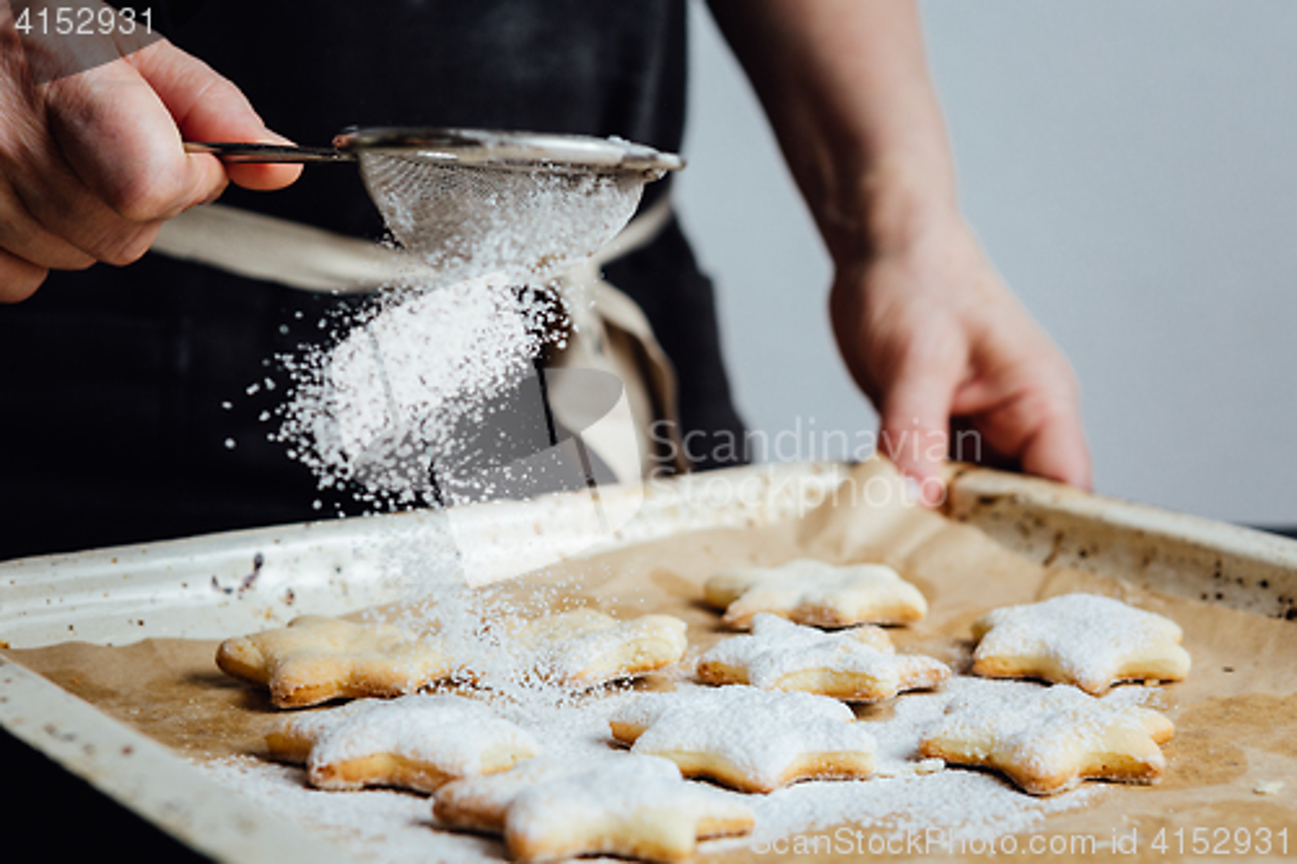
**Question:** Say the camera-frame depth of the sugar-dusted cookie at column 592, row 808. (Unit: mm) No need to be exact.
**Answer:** 396

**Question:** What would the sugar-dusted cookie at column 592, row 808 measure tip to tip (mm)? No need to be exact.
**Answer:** 69

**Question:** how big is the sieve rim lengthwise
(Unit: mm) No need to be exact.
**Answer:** 87

